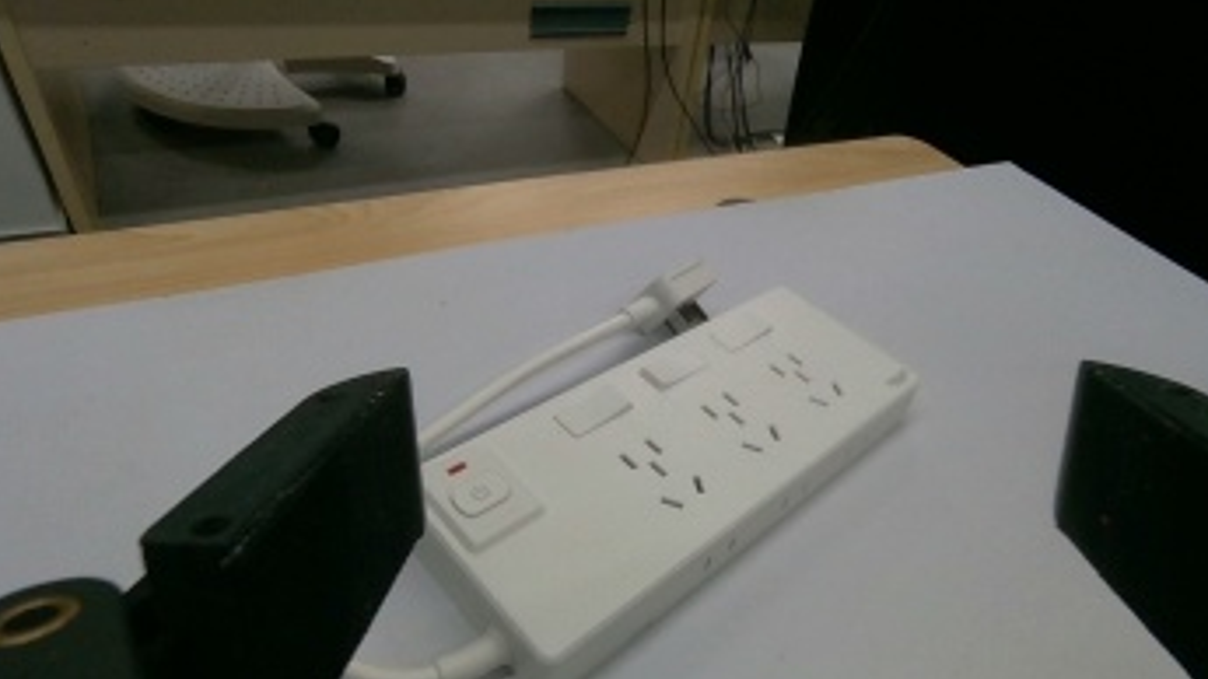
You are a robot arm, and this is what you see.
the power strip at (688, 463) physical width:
86 mm
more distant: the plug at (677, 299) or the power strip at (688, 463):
the plug
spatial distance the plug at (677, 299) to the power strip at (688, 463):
95 mm
